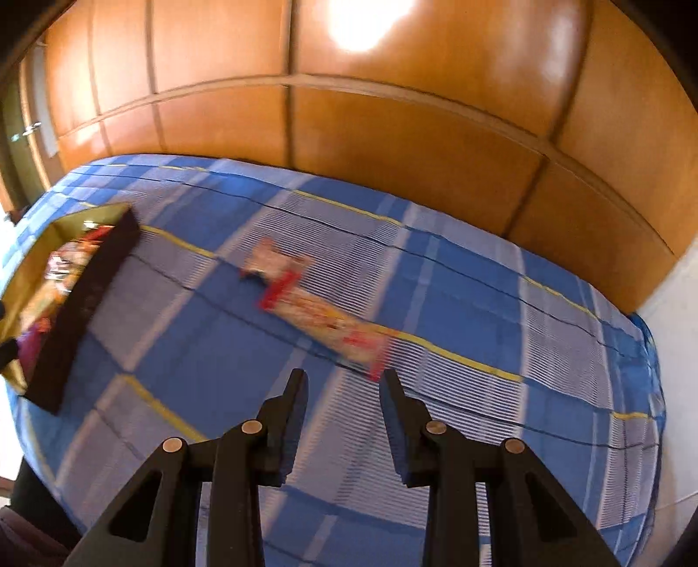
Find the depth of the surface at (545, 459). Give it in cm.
about 16.9 centimeters
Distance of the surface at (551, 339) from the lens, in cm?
about 24.8 centimeters
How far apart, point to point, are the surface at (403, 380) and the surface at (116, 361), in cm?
about 27.0 centimeters
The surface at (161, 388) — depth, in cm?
about 18.4 centimeters
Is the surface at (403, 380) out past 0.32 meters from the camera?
no
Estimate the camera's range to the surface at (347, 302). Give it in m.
about 0.255 meters
